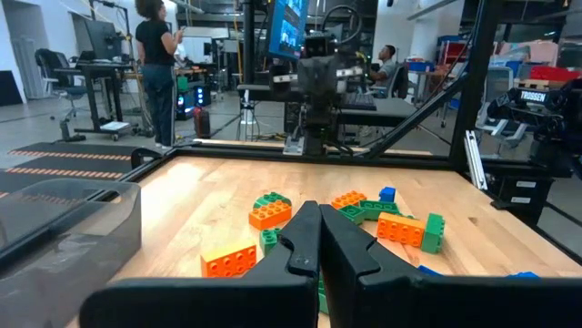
Query: How far apart, point to point, are the surface at (165, 92) and the surface at (105, 80)? In metres, please.
Result: 0.95m
Query: depth of the surface at (165, 92)
In metres, please.
Result: 2.52m
Query: Using depth, how far is the surface at (41, 220) from the surface at (447, 39)? In metres, please.
Result: 4.68m
Query: What's the straight distance from the surface at (104, 267) over to the surface at (384, 256)? In metres, please.
Result: 0.36m
Query: the surface at (104, 267) vs the surface at (105, 80), which is further away
Result: The surface at (105, 80)
Query: Work out which of the surface at (447, 39) and the surface at (165, 99) is closer to the camera.
Result: The surface at (165, 99)
Query: Work out whether the surface at (41, 220) or the surface at (384, 256) is the more distant one.
Result: The surface at (41, 220)
